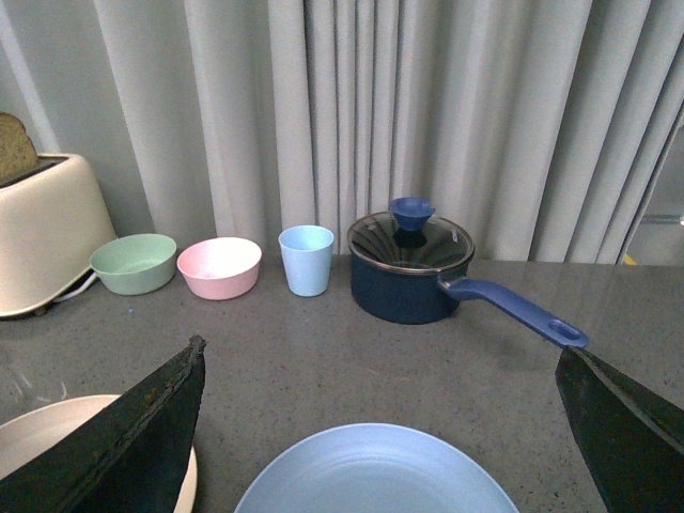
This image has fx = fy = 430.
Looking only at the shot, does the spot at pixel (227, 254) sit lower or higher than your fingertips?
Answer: higher
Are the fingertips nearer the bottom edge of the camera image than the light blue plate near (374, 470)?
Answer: no
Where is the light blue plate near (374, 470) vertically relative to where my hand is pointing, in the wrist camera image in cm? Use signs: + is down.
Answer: 26.8
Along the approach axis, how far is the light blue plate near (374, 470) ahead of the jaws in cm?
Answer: 14.9
